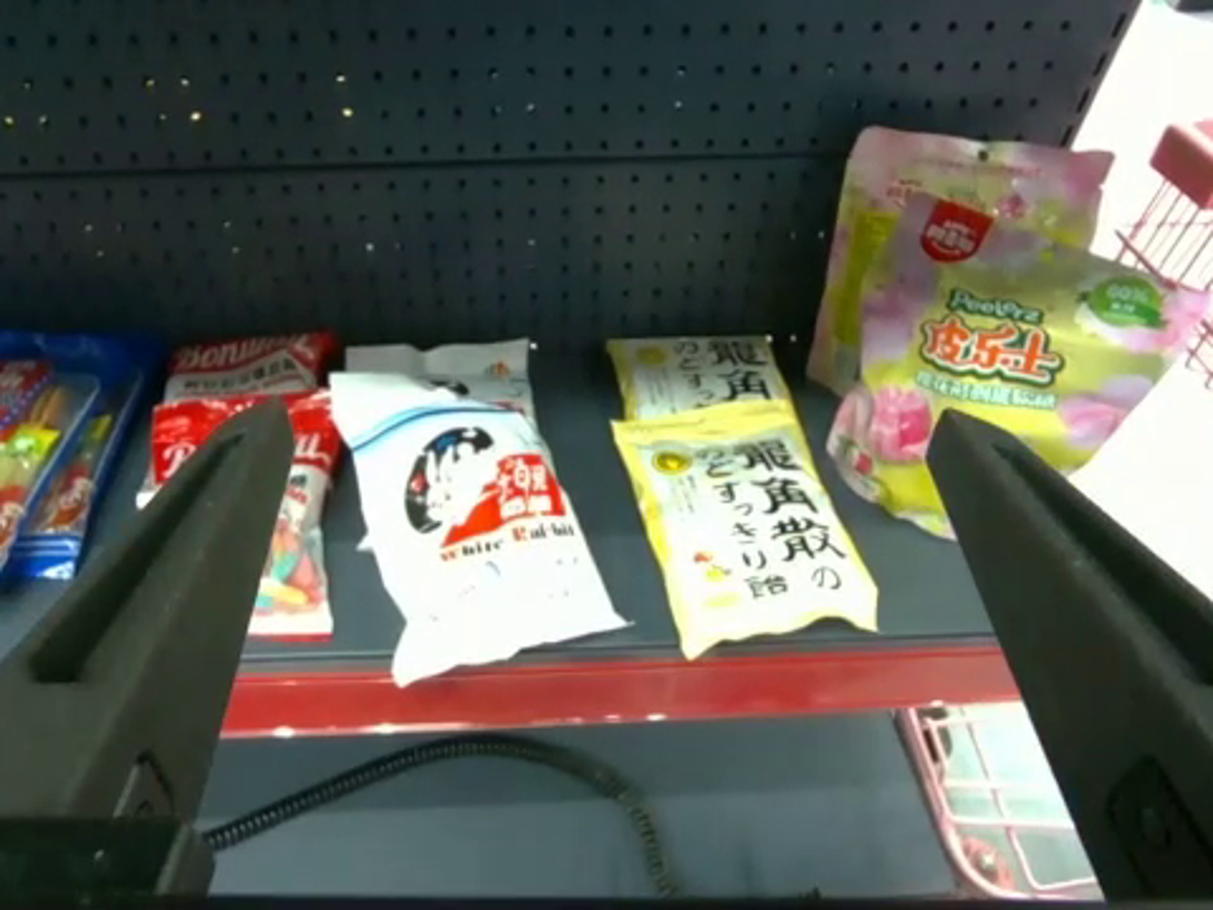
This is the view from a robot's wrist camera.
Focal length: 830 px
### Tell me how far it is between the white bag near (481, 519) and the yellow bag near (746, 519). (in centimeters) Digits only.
16.2

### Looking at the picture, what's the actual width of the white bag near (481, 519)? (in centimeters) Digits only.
11.8

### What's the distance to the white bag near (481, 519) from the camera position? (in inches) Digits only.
18.6

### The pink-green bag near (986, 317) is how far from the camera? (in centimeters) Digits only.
45.9

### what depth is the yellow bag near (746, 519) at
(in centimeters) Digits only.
50.5

